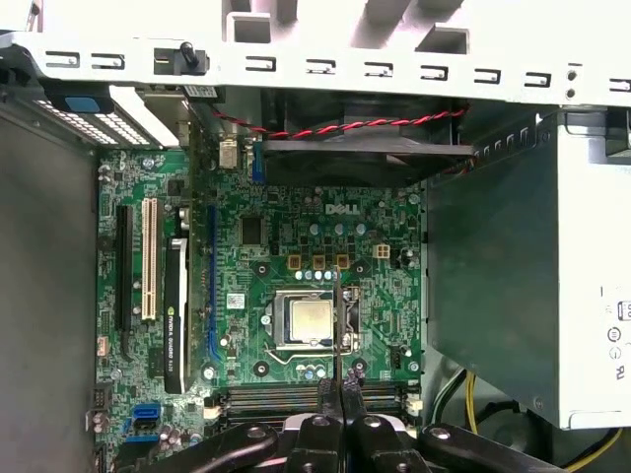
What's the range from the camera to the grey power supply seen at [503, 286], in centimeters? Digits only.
21.2

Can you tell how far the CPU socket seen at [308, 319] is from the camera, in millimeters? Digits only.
294

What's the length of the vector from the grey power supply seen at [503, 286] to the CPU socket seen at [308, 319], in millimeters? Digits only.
140

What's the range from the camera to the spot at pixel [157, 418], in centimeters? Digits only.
28.0

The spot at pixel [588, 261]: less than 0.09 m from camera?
no

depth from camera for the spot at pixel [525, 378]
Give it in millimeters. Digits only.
193

